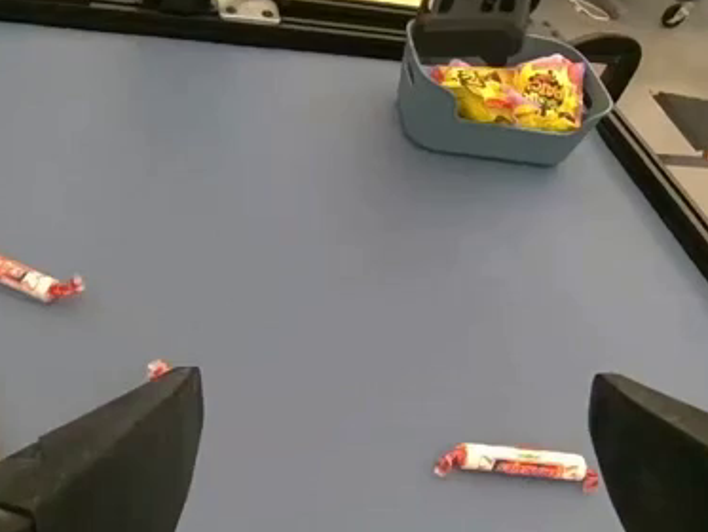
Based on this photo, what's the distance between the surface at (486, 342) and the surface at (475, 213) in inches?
4.5
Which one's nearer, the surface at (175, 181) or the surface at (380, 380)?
surface at (380, 380)
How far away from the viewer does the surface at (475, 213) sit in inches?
17.0
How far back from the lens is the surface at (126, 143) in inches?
15.5
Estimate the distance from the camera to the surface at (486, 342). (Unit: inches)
13.9
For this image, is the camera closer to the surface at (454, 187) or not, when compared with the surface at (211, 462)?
Nope.
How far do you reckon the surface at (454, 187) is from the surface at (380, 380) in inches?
7.2
